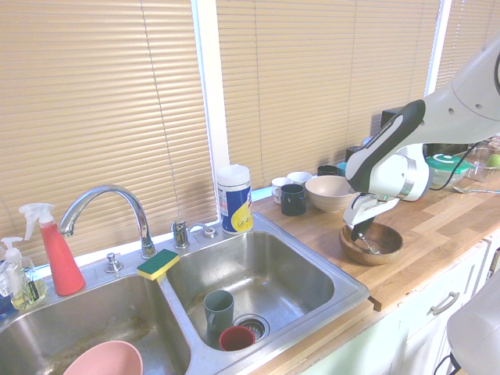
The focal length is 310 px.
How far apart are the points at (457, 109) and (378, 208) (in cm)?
41.2
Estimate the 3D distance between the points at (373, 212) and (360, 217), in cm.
5.3
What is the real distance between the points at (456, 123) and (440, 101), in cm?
4.4
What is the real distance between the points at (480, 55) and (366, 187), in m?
0.311
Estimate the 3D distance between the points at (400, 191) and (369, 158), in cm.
11.3
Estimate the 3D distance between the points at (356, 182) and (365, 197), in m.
0.139
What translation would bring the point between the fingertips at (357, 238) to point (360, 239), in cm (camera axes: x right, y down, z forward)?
0.5, 0.0, -1.2
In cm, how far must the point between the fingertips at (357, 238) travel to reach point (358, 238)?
1.7
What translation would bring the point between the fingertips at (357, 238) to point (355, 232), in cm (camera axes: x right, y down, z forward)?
-1.1, -2.1, -1.7
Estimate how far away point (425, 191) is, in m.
0.647
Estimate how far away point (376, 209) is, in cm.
82.6
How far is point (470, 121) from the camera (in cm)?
45.6
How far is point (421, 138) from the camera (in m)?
0.521
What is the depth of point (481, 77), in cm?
41.4
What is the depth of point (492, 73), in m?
0.401
